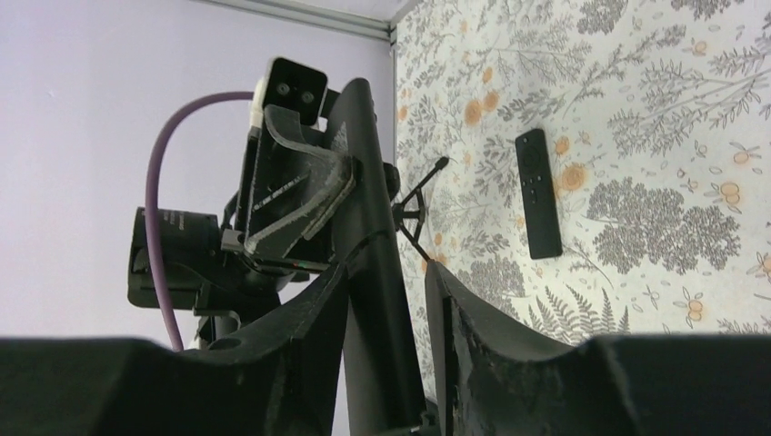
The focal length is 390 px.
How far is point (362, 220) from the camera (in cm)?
15.1
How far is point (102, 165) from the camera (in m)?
0.66
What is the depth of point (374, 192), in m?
0.15
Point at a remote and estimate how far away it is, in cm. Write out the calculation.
Position in the image: (545, 241)
Endpoints: (529, 132), (547, 257)
Size in pixels = sqrt((547 - 529)^2 + (257 - 132)^2) = 126 px
Real size: about 14.8 cm
Depth = focal length * real size / size in pixels = 390 * 14.8 / 126 = 45.8 cm
